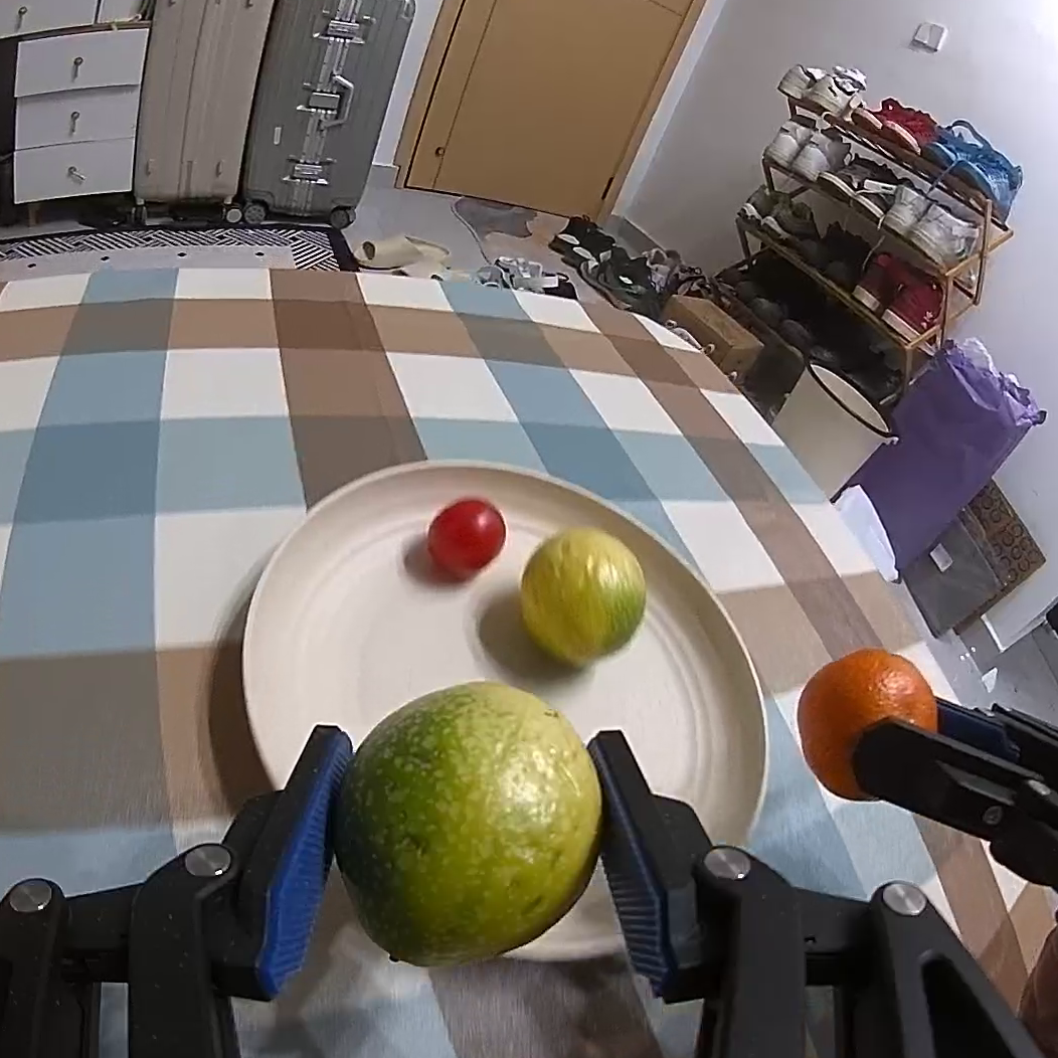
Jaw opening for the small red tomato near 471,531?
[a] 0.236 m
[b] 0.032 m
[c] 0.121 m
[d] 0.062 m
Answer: b
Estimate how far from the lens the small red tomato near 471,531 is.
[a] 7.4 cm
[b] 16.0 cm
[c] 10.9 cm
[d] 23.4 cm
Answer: d
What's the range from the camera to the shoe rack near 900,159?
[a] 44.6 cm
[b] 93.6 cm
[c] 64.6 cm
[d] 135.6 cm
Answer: b
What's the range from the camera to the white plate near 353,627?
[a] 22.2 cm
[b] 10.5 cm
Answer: a
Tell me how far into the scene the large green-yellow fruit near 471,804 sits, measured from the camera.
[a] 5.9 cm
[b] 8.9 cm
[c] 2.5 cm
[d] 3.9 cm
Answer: b
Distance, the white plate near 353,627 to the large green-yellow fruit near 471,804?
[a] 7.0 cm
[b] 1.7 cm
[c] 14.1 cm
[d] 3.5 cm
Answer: c
